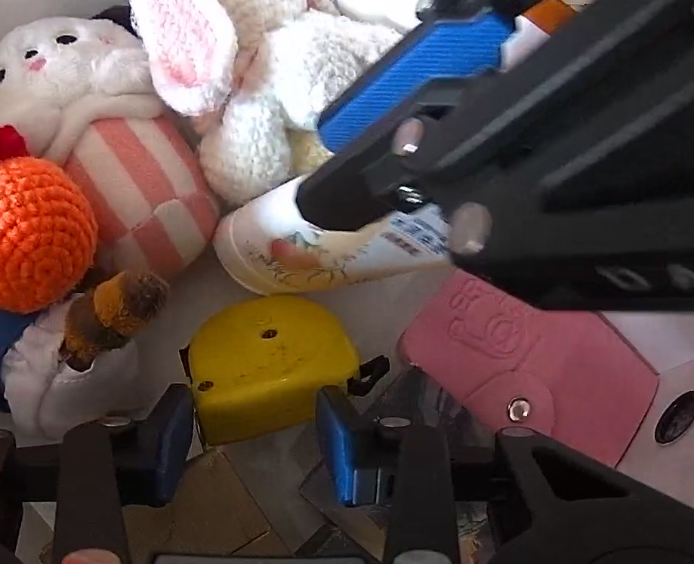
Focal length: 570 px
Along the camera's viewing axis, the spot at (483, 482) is 9.4 centimetres out.
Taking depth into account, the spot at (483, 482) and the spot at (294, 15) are 15.1 centimetres apart.
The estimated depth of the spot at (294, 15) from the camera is 17.2 centimetres.
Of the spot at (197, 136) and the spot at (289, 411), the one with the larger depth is the spot at (197, 136).
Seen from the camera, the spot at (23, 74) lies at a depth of 15.8 centimetres.
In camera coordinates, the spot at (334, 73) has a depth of 17.8 centimetres.
